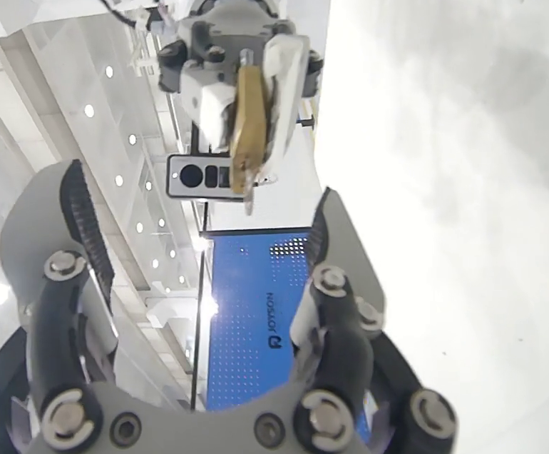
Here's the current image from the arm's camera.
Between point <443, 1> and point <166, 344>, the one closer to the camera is point <443, 1>.
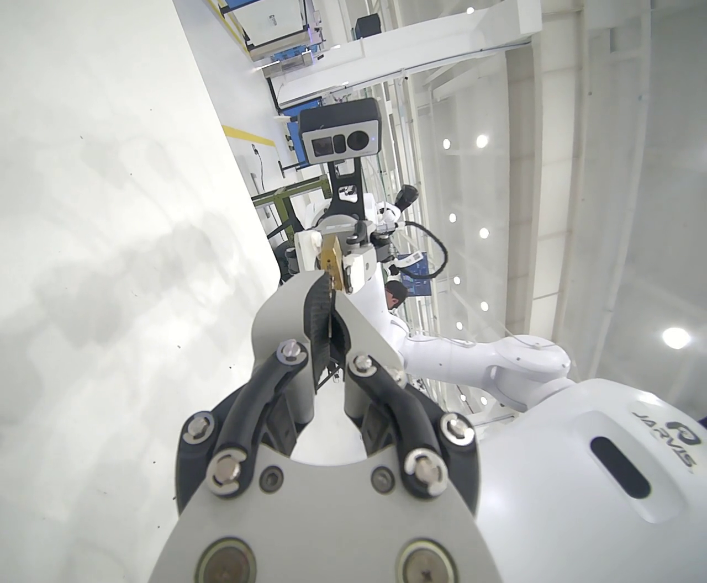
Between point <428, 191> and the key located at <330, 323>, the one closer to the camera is the key located at <330, 323>.
